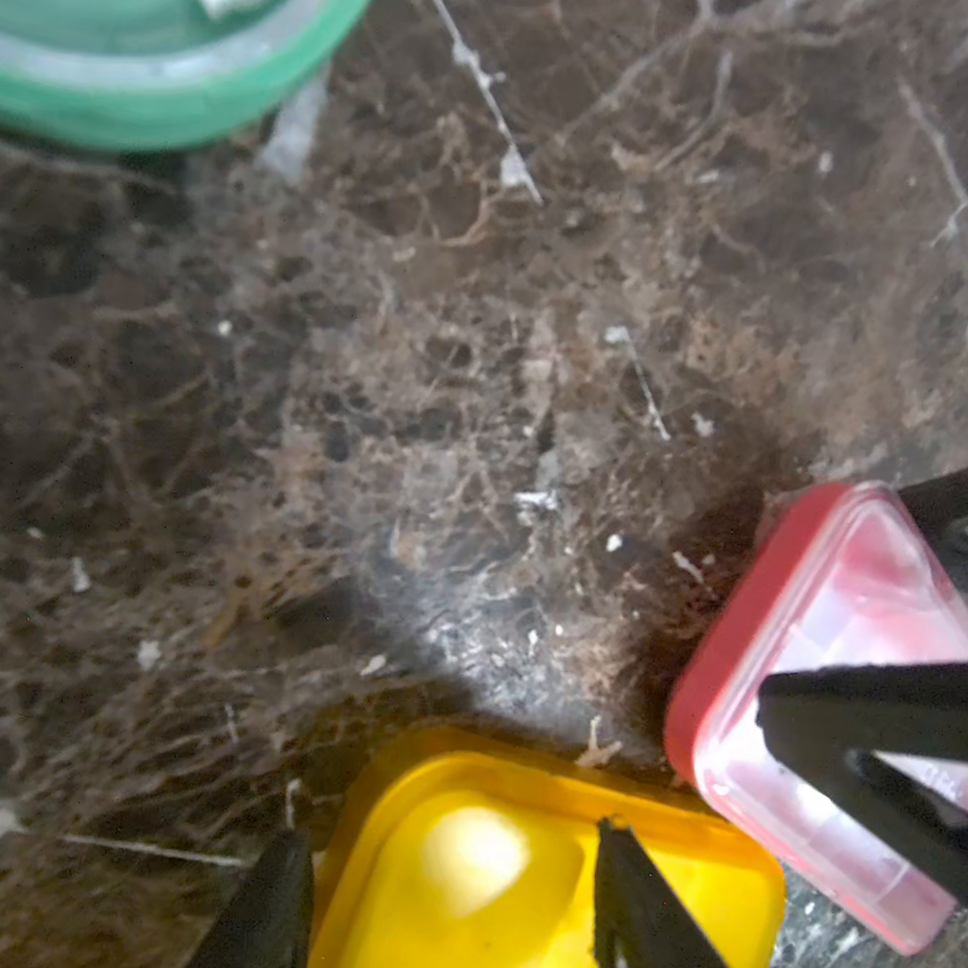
[request] gripper to the yellow box at (x=453, y=966) move?? left right up down fwd back
[reply] 1 millimetre to the right / 10 millimetres down / 9 millimetres back
